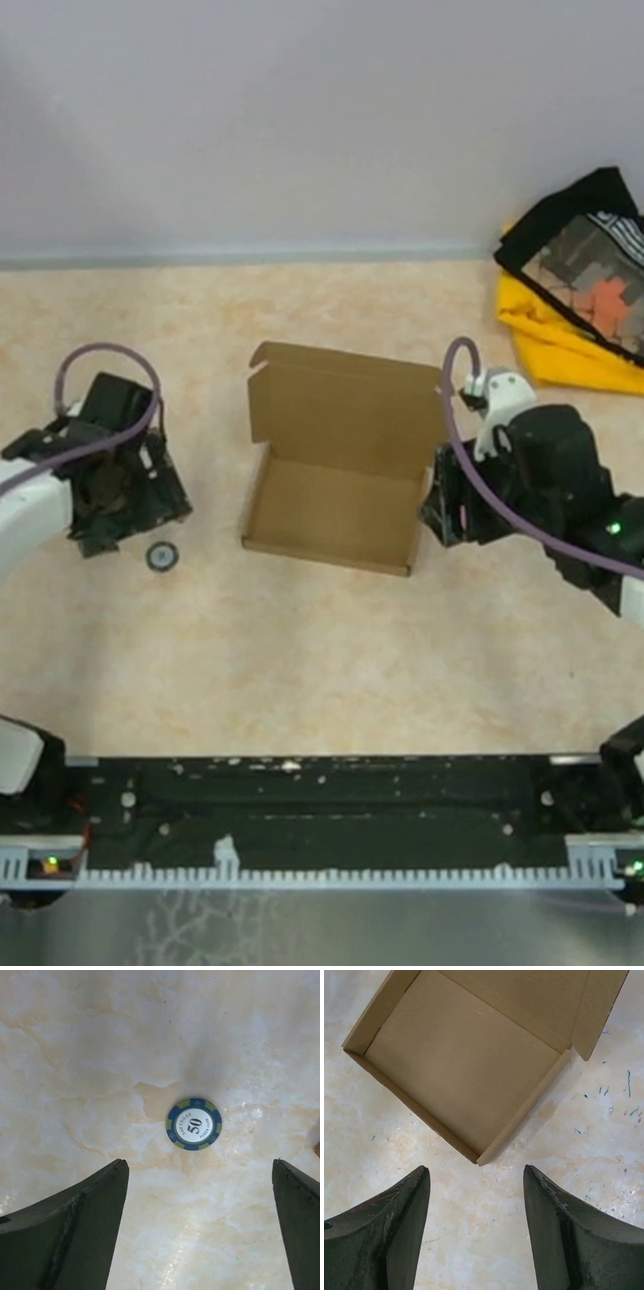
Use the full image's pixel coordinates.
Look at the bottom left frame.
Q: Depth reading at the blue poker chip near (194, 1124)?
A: Somewhere near 20.5 cm.
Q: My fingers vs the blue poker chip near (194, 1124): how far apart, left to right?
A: Should be 0.3 cm left.
